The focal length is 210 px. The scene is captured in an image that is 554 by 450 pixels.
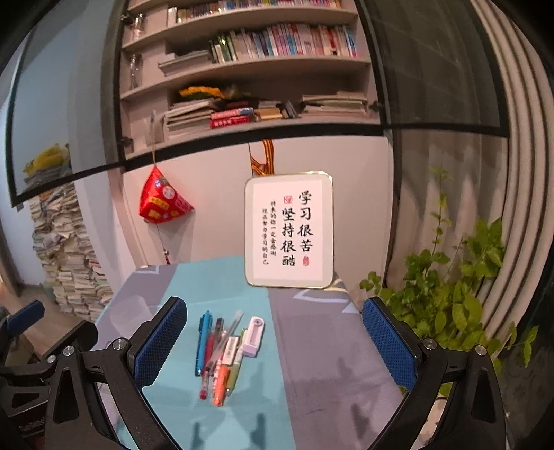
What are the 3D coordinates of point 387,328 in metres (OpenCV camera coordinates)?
(0.050, 0.041, 0.080)

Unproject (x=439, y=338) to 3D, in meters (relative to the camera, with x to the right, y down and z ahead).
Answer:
(0.453, 0.281, 0.409)

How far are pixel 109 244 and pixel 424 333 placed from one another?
114.1 cm

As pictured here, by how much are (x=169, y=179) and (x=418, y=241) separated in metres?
0.983

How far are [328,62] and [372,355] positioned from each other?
0.923 metres

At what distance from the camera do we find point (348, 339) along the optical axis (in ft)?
0.983

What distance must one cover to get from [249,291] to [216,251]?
40.3 cm

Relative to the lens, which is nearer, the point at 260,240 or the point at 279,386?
the point at 279,386

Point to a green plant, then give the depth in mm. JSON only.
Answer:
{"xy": [450, 294], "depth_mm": 431}

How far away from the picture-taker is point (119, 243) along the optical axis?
2.296ft

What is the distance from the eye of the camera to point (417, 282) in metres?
0.411

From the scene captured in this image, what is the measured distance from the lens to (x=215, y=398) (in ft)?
0.706

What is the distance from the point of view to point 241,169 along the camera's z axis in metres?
0.692

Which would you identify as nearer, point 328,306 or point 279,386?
point 279,386

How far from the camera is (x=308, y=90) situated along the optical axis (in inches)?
32.09

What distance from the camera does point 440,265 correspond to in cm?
46.6

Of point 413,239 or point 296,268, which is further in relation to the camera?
point 413,239

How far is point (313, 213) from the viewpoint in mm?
431
